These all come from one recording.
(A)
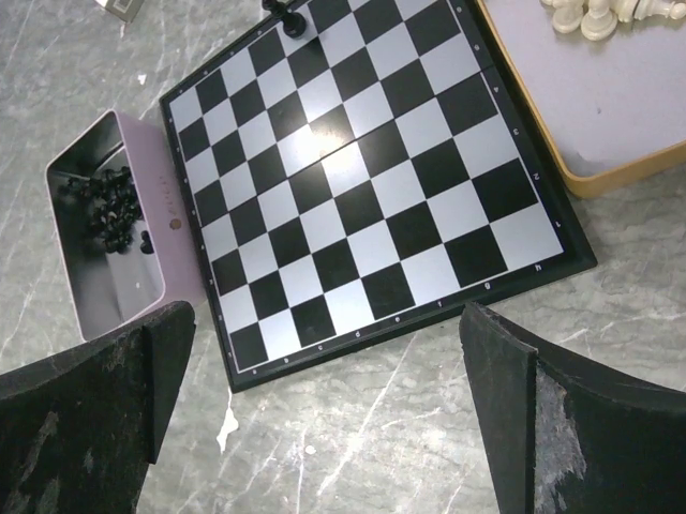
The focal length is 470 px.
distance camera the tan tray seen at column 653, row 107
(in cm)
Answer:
26.9 cm
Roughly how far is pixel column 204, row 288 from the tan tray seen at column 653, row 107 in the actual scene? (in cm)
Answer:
35.4 cm
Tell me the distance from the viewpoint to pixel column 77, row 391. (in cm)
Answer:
8.6 cm
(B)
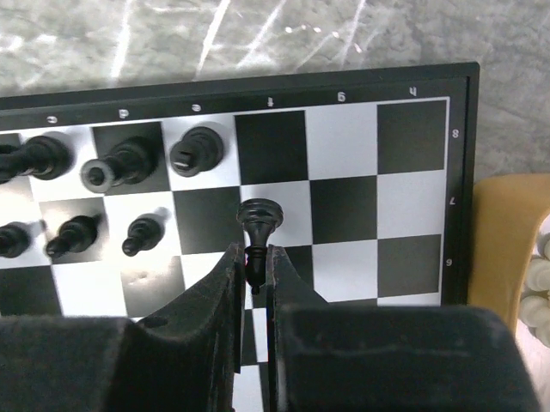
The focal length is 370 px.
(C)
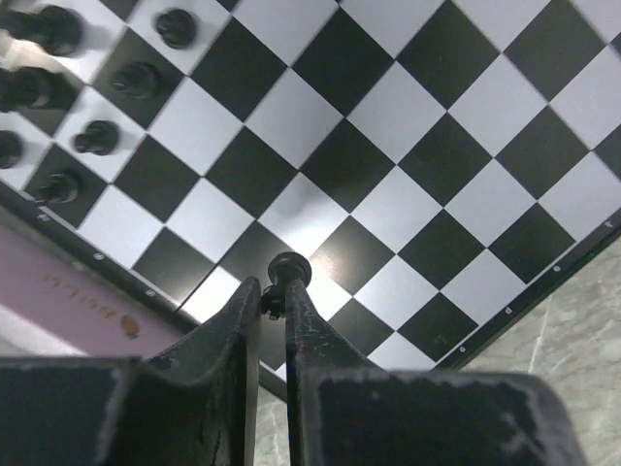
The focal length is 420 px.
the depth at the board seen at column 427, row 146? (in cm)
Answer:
19.3 cm
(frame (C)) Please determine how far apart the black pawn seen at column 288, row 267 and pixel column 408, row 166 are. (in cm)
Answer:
7.8 cm
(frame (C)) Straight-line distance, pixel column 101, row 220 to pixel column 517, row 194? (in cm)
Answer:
20.1 cm
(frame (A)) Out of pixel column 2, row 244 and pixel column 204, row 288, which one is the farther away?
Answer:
Pixel column 2, row 244
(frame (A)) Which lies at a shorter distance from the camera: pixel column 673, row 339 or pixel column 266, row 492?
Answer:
Pixel column 673, row 339
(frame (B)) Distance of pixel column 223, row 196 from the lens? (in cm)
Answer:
17.2 cm
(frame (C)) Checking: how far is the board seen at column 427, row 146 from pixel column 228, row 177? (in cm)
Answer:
9.3 cm
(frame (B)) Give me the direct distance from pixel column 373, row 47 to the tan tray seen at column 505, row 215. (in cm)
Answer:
9.6 cm
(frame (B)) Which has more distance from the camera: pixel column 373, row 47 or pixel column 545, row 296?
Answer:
Pixel column 545, row 296
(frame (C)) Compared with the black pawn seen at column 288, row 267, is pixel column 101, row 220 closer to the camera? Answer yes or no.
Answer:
No
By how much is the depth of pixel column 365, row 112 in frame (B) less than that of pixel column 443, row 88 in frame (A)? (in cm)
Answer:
14.8 cm
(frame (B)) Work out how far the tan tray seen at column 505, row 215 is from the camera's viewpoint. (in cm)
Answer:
16.3 cm
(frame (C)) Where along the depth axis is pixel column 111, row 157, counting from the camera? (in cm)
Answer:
19.1 cm
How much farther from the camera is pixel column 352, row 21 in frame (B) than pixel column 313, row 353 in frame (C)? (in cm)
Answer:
8.9 cm
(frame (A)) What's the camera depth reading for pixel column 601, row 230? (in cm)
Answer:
27.7 cm
